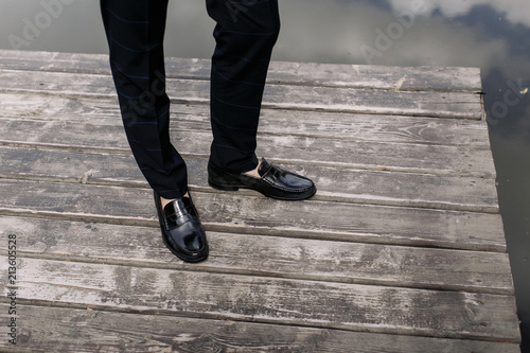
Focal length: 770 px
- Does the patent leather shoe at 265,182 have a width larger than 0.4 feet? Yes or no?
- no
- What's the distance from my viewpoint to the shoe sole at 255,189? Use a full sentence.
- Relative to the camera, the shoe sole at 255,189 sits at a depth of 6.5 feet.
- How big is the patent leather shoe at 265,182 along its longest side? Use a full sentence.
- Judging from the image, the patent leather shoe at 265,182 is about 0.9 feet long.
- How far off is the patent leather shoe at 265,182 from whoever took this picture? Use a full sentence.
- The camera's distance to the patent leather shoe at 265,182 comes out to 6.4 feet.
